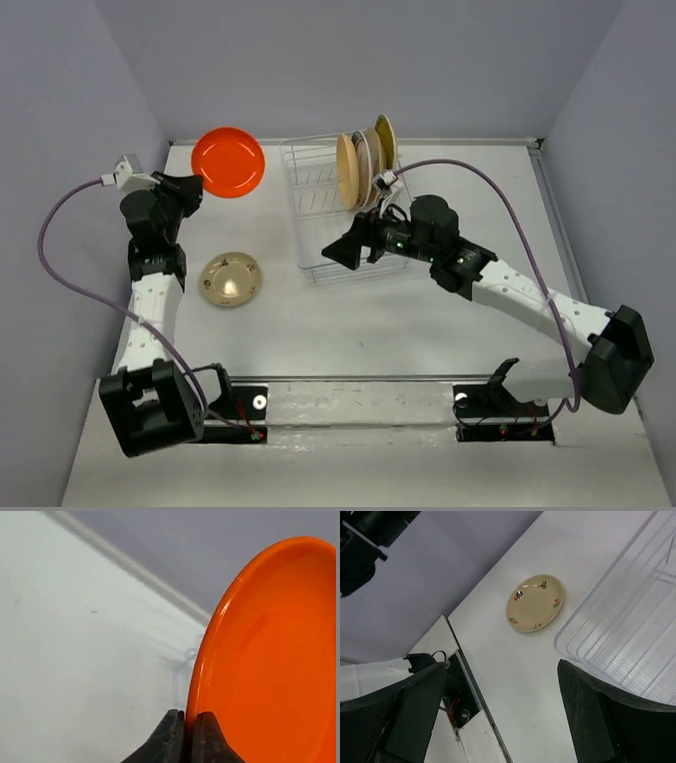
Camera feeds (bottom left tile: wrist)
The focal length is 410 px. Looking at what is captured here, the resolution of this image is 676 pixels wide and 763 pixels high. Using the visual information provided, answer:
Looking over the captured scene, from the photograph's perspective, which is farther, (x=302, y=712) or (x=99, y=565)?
(x=99, y=565)

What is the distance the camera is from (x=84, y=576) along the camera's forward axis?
1.770 ft

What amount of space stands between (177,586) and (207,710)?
0.466 m

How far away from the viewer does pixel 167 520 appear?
0.538m

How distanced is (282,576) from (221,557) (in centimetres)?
39.4

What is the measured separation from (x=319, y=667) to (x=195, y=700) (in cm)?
10.9

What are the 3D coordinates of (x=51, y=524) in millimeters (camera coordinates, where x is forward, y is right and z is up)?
(549, -147, 143)

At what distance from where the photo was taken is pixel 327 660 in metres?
0.220

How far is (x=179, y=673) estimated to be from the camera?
564mm

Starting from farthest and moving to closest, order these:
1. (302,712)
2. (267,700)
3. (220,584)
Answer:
(220,584), (302,712), (267,700)

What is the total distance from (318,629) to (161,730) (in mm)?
126

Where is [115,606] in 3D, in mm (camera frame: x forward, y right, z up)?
(548, -67, 38)

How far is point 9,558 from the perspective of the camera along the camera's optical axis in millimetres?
478

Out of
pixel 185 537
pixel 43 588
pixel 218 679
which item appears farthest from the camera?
pixel 185 537

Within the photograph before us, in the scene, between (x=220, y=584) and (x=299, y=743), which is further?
(x=220, y=584)

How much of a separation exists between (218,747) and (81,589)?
0.445 metres

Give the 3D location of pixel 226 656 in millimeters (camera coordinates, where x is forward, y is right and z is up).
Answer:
(169, 25, -8)

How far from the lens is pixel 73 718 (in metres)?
0.426

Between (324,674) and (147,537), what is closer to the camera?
(324,674)

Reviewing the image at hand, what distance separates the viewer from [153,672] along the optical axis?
0.533 metres

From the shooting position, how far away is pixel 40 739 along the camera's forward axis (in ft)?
1.289

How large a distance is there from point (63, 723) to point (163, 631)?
0.216 meters

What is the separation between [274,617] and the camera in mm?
187
